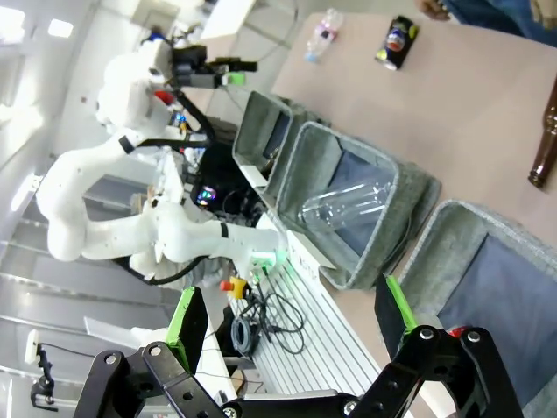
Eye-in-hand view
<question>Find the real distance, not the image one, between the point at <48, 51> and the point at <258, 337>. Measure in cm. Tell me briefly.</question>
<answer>~487.1 cm</answer>
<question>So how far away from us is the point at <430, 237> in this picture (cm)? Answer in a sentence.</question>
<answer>It's 37.0 cm away.</answer>
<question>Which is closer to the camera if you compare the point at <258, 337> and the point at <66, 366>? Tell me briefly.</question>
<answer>Looks like the point at <258, 337>.</answer>
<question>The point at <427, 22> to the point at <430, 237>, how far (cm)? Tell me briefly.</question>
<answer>Close to 48.1 cm.</answer>
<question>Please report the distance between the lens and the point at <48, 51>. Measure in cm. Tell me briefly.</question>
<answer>Looks like 335.3 cm.</answer>
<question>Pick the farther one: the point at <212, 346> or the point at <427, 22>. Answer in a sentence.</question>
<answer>That would be the point at <212, 346>.</answer>
